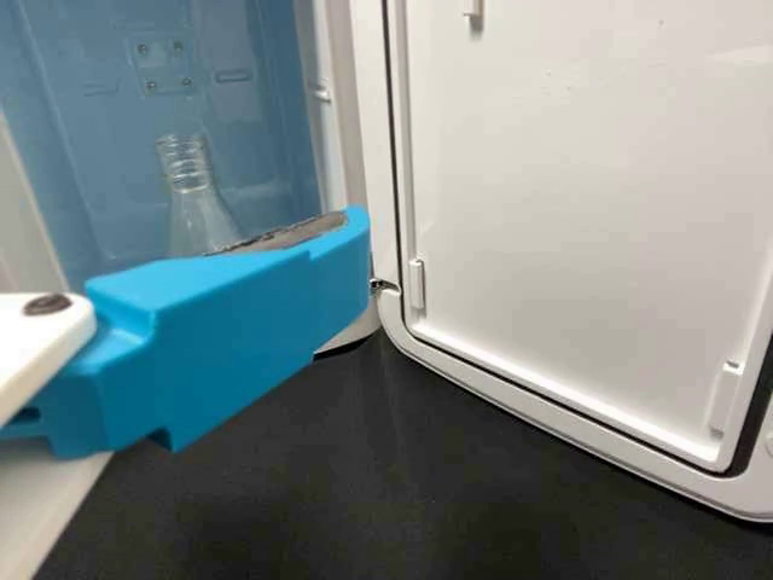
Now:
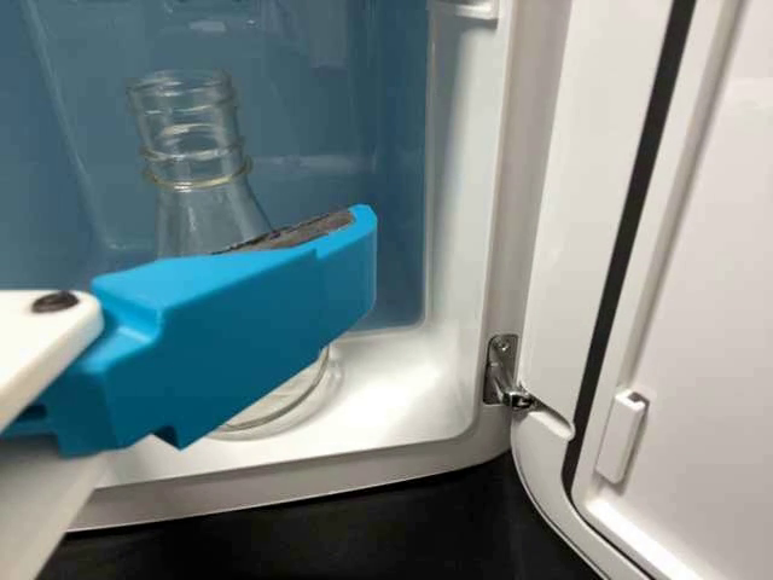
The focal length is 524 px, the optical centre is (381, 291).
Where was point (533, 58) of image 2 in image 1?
[346, 114]
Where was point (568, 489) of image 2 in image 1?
[404, 323]
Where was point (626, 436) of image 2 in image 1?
[417, 281]
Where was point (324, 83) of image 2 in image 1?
[249, 134]
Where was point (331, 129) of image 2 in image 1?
[258, 163]
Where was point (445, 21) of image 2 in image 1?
[311, 97]
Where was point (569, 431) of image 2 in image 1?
[399, 291]
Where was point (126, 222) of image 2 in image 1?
[120, 242]
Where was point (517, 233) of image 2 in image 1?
[359, 197]
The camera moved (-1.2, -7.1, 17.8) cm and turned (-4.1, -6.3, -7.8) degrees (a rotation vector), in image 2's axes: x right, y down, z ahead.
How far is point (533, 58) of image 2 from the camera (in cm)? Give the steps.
Match in image 1: (346, 114)
Lens distortion: small
Without the rotation = (346, 114) rotated by (4.1, 6.3, 7.8) degrees = (431, 72)
Shift in x = 431 - 533 = -102 px
Pixels from centre = 431 - 381 = 50 px
Depth = (focal length * move right - pixels from centre * move ahead) / shift = (524 * (-1.2) - 50 * 17.8) / (-102) = (-628.8 - 890) / (-102) = -1518.8 / (-102) = 14.9 cm
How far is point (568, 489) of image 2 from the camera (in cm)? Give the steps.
Match in image 1: (404, 323)
Lens distortion: small
Without the rotation = (404, 323) rotated by (4.1, 6.3, 7.8) degrees = (460, 292)
Shift in y = 292 - 489 = -197 px
Pixels from centre = 292 - 291 = 1 px
Depth = (focal length * move down - pixels from centre * move ahead) / shift = (524 * (-7.1) - 1 * 17.8) / (-197) = (-3720.4 - 17.8) / (-197) = -3738.2 / (-197) = 19.0 cm
